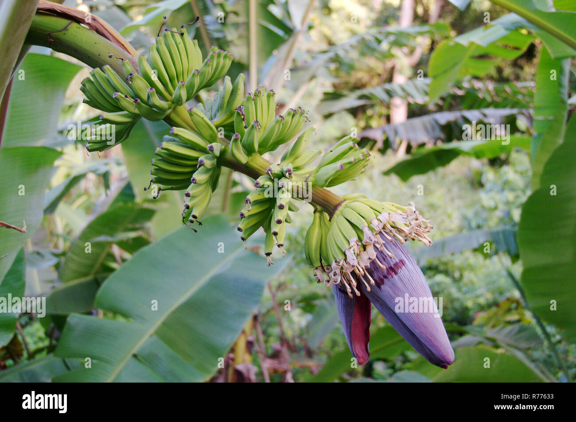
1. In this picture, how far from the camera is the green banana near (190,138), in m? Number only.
0.852
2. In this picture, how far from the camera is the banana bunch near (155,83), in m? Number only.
0.860
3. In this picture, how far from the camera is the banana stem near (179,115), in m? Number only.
0.887
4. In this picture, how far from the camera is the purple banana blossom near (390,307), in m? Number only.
0.787
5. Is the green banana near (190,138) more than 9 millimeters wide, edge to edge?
Yes.
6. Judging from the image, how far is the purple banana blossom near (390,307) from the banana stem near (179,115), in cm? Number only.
46.7
